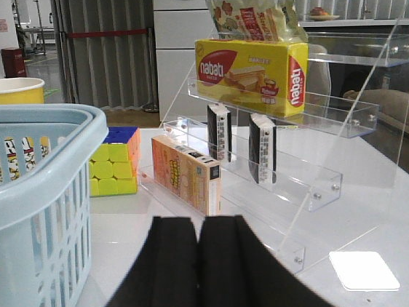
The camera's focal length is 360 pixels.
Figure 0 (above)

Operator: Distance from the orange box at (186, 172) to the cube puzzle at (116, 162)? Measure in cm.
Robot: 12.1 cm
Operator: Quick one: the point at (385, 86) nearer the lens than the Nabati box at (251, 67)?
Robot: yes
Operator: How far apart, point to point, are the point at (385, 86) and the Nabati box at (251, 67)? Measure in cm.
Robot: 16.3 cm
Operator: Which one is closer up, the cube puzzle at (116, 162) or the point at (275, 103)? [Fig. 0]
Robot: the point at (275, 103)
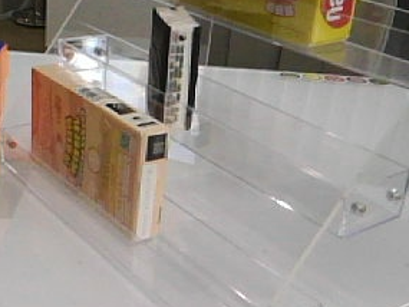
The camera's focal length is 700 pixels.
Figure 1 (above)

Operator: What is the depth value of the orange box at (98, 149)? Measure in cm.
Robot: 49.7 cm
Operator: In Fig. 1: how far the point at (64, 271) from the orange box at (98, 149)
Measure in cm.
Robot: 9.4 cm
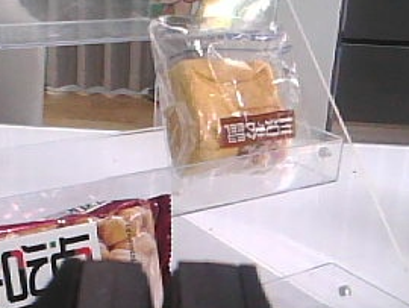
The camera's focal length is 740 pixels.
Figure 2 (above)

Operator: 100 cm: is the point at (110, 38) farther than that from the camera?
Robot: no
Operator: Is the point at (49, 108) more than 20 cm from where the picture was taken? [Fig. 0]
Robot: yes
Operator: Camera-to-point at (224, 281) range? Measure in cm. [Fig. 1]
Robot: 46.3 cm
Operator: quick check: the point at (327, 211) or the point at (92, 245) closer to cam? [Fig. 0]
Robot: the point at (92, 245)
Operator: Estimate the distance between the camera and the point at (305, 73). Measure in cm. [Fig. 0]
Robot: 45.7 cm
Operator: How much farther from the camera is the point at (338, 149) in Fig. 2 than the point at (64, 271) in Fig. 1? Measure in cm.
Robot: 7.8 cm
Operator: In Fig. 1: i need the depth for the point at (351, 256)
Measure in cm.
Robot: 51.6 cm
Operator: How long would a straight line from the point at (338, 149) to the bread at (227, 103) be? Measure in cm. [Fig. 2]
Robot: 9.9 cm
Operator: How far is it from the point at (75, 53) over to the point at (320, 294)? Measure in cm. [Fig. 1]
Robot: 28.0 cm
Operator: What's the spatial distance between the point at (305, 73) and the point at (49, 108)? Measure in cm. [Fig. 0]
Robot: 30.7 cm
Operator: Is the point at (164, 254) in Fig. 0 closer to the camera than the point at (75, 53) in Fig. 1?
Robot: yes
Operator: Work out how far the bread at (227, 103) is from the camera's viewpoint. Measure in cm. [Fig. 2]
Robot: 47.5 cm
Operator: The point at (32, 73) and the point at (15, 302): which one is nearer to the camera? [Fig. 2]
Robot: the point at (15, 302)
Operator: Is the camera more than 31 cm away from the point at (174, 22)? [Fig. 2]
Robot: yes
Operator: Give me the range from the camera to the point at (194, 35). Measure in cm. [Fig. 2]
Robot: 50.0 cm
